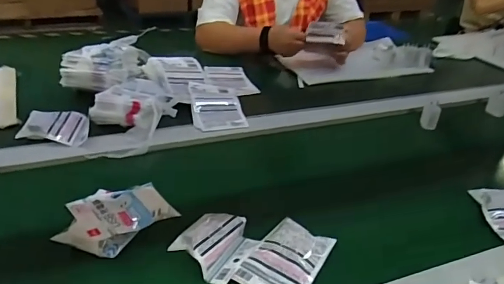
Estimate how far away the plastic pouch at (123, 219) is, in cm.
62.3
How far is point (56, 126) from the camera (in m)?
0.79
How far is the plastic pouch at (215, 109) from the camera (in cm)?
91.9
